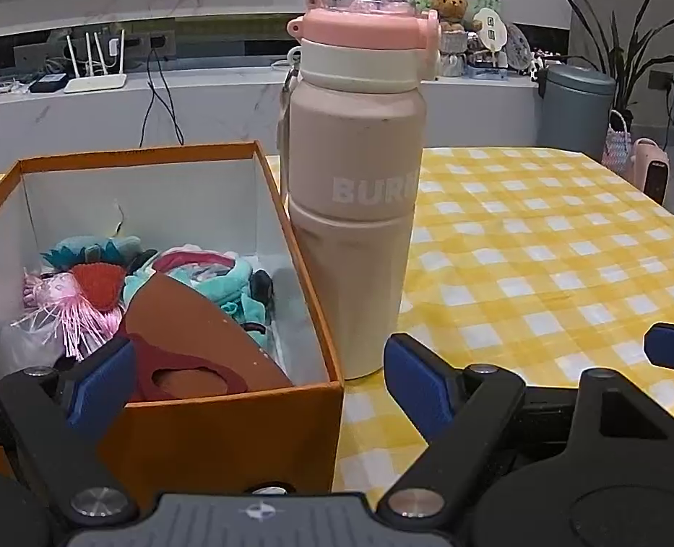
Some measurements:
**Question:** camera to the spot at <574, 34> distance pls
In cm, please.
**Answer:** 184.9 cm

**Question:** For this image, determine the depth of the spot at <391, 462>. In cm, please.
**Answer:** 26.8 cm

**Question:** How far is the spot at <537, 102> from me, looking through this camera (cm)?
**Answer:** 168.2 cm

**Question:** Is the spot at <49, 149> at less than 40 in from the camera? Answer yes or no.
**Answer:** no

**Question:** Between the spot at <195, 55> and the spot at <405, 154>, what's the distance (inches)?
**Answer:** 63.2 in

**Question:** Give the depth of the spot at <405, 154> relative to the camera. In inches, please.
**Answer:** 10.2 in

